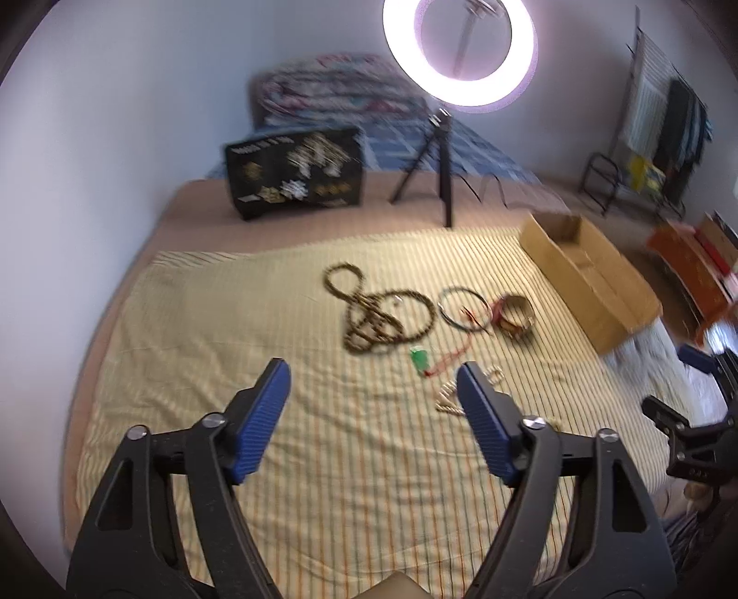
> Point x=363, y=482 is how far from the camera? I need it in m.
0.202
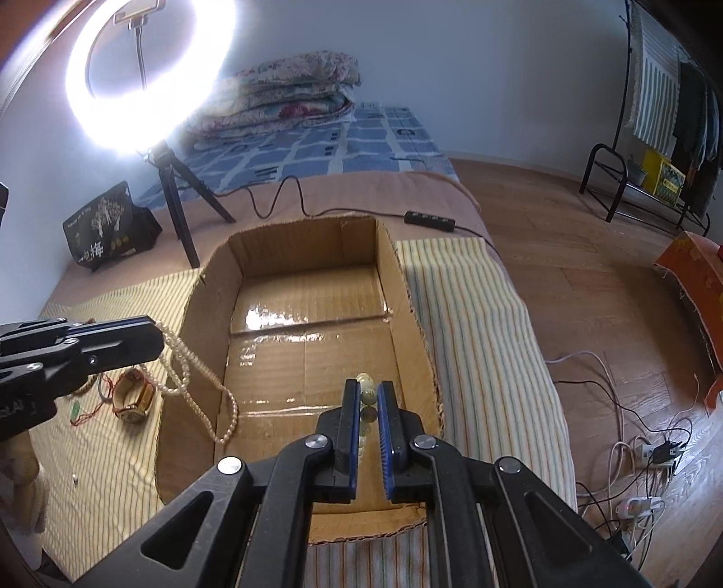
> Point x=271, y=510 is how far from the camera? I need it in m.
0.051
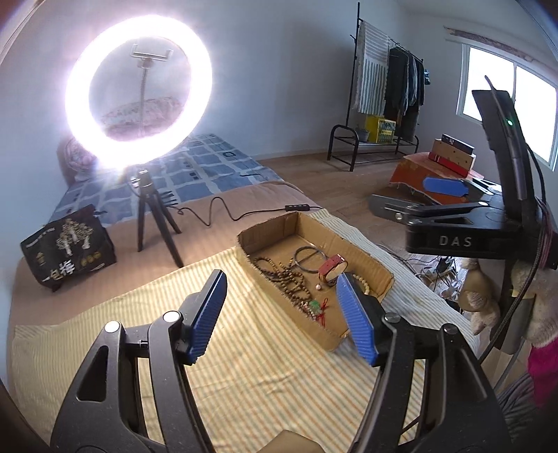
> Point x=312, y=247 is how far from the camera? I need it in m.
0.463
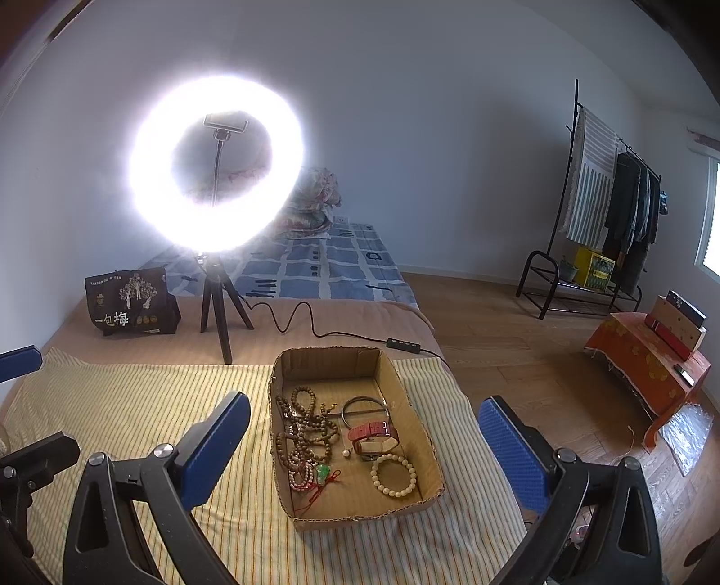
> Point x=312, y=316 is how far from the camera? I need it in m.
0.631
